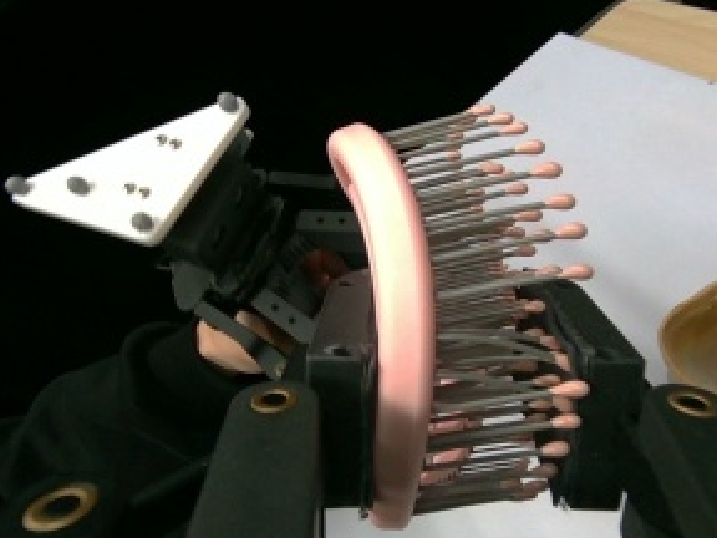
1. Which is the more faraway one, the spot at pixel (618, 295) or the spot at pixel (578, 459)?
the spot at pixel (618, 295)
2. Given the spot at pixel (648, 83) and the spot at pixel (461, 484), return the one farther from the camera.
the spot at pixel (648, 83)
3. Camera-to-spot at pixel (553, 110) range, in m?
~0.531 m
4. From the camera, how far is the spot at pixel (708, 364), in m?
~0.306 m
